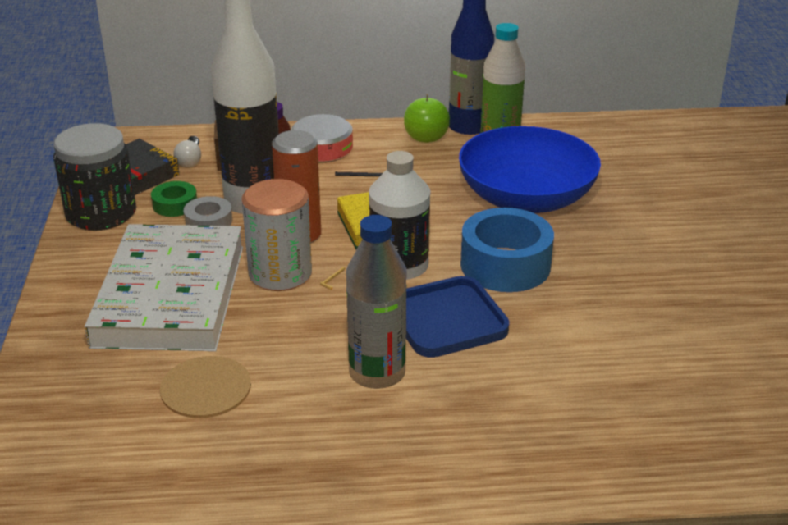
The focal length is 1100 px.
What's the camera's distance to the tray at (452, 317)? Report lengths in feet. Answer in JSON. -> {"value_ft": 4.0}
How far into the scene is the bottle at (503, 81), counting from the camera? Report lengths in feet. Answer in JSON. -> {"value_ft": 4.8}
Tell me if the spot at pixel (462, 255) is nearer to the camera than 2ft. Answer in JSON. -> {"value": false}
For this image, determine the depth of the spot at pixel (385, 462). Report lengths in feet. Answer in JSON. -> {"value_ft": 3.4}
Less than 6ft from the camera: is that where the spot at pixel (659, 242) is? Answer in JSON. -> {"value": true}
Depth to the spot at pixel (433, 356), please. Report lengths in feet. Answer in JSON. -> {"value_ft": 3.8}
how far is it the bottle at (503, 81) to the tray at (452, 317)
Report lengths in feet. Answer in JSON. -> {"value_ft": 1.3}
